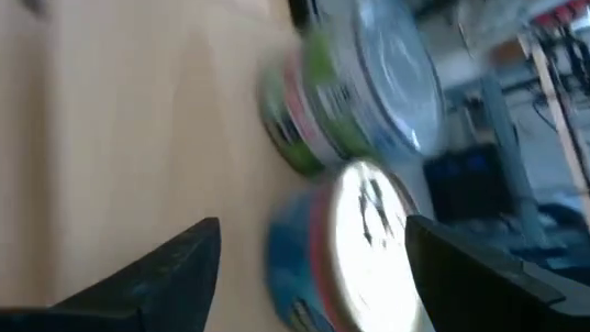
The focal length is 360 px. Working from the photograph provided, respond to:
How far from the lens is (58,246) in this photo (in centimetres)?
10.4

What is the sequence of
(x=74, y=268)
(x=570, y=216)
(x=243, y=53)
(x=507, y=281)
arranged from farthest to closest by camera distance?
(x=570, y=216) > (x=243, y=53) > (x=74, y=268) > (x=507, y=281)

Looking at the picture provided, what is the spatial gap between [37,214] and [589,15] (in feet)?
13.527

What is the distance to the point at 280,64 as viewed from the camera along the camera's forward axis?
0.181 m

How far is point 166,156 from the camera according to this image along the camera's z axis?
13.9 centimetres

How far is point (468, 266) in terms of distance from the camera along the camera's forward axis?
2.98 inches

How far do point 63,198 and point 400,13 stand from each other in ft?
0.571

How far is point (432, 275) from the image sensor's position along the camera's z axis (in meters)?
0.090

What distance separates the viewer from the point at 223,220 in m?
0.152

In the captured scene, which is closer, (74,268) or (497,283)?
(497,283)

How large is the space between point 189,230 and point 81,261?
0.145 feet

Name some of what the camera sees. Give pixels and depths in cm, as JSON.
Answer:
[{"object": "blue tin", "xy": [346, 255], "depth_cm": 12.9}]

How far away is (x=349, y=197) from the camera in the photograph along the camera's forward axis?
140 mm

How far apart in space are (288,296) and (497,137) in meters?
2.736

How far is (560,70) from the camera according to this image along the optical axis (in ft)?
8.843

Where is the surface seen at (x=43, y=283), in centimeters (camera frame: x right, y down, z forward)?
(-10.0, 4.7, 13.4)

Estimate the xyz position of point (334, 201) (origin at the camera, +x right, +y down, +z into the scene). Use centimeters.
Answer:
(1.5, 1.3, 13.5)

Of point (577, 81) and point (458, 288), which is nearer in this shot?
point (458, 288)
